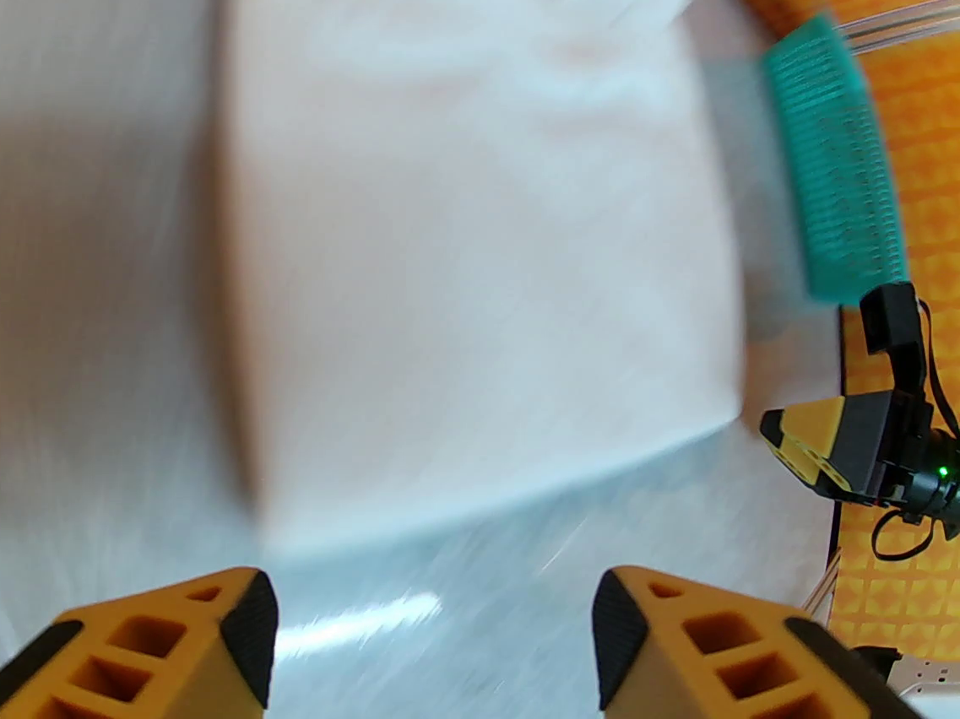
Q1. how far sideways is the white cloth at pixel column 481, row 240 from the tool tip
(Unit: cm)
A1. Approximately 3.5 cm right.

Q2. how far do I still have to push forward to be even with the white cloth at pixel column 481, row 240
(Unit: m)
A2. Roughly 0.141 m ahead of the tips.

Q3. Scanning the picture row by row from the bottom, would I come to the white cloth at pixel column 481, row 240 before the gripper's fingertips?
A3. No.

